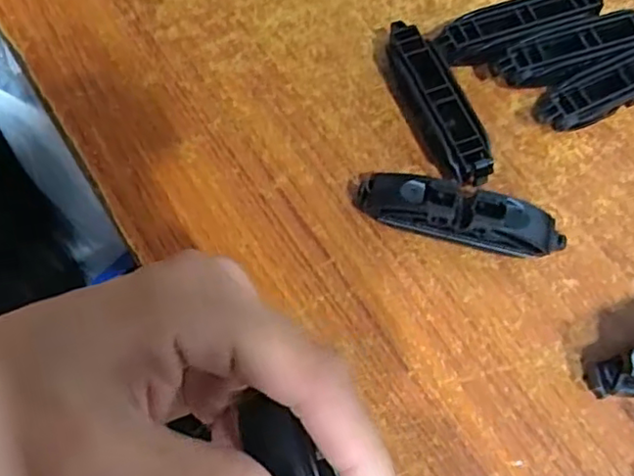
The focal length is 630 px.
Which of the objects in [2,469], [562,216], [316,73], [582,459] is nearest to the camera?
[2,469]

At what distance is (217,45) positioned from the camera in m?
0.290

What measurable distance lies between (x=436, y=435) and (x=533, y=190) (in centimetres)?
11.0

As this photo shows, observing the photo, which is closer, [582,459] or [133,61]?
[582,459]

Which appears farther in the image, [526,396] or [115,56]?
[115,56]

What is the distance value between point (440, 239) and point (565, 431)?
0.084m

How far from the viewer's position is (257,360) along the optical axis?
140 mm

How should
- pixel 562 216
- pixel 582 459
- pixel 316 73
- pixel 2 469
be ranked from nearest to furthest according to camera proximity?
pixel 2 469 < pixel 582 459 < pixel 562 216 < pixel 316 73

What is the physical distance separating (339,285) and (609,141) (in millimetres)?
135

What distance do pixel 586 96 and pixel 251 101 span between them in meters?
0.143

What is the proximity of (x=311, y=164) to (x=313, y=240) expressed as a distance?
0.113 ft

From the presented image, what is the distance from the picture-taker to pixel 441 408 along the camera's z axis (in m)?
0.227

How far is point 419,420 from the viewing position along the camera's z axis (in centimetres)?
22.5

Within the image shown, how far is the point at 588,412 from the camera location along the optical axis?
22.7 centimetres

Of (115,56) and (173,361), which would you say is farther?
(115,56)

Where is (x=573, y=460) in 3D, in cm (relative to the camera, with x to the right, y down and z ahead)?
(9.0, 7.8, 22.1)

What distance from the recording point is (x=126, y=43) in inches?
11.42

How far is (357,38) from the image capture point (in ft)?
0.963

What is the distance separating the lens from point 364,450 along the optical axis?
139mm

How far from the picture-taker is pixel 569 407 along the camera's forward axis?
0.228 m

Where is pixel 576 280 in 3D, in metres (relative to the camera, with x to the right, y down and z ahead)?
(0.102, 0.017, 0.247)

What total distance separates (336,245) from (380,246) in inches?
0.70

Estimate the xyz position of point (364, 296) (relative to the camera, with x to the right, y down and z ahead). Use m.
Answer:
(0.018, 0.023, 0.245)
